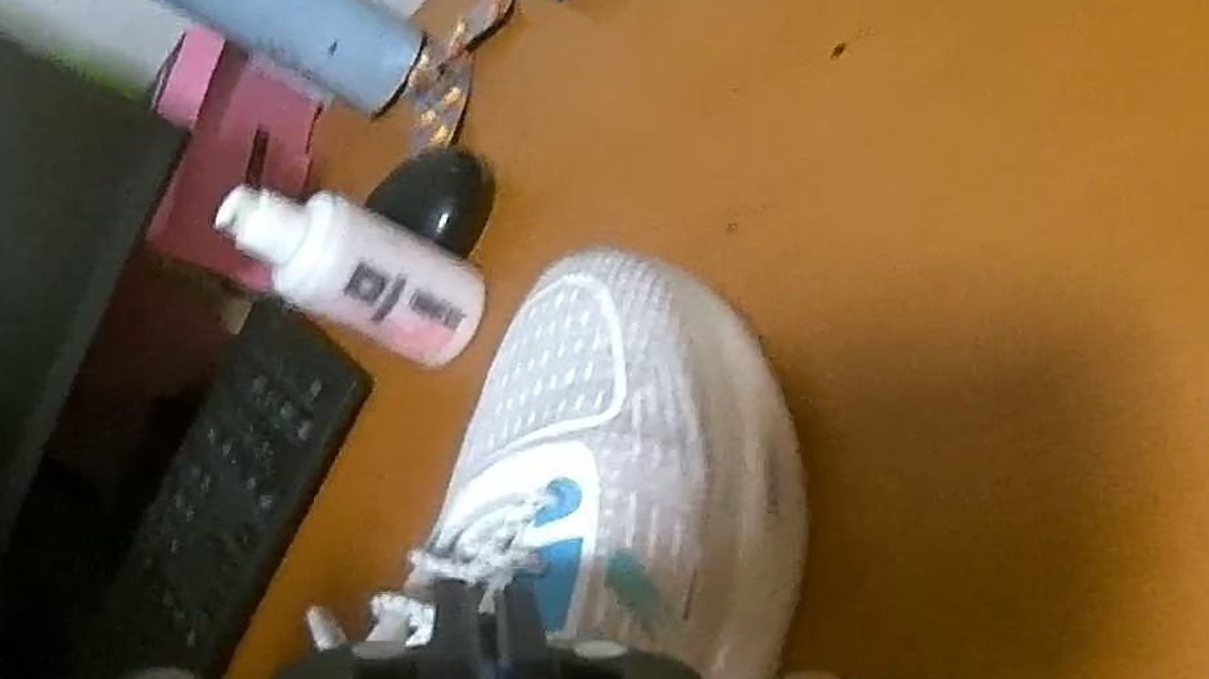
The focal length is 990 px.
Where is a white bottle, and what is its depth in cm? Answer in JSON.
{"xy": [339, 261], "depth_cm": 36.9}
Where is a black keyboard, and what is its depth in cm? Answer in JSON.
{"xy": [244, 475], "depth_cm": 48.3}
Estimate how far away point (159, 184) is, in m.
0.465
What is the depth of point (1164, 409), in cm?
17.4
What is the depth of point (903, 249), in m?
0.248
